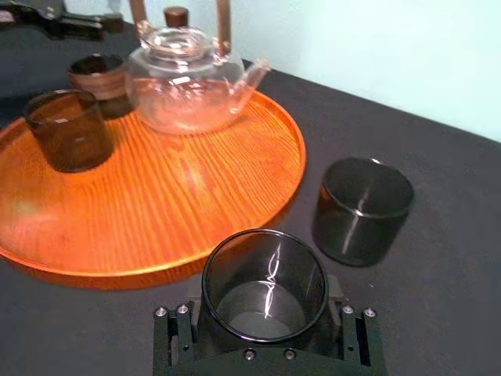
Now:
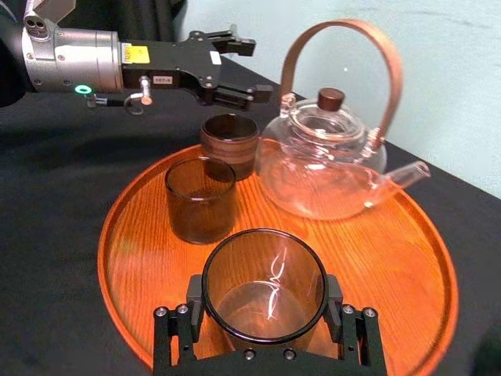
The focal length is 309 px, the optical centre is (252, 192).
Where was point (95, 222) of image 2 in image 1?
out of view
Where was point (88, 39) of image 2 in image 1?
out of view
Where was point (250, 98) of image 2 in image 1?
[99, 26]
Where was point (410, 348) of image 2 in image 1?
[267, 210]
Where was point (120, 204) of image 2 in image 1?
out of view
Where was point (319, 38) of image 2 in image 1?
out of view
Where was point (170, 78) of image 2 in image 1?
[8, 14]
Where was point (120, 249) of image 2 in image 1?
out of view
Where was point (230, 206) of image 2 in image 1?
[99, 130]
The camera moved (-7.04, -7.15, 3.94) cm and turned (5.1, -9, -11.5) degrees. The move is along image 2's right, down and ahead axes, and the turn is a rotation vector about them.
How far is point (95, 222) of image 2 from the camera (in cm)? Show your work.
Match in image 1: out of view, so can't triangulate
Estimated depth ≈ 31.7 cm
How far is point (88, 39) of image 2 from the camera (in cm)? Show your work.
Match in image 1: out of view, so can't triangulate
Estimated depth ≈ 27.5 cm
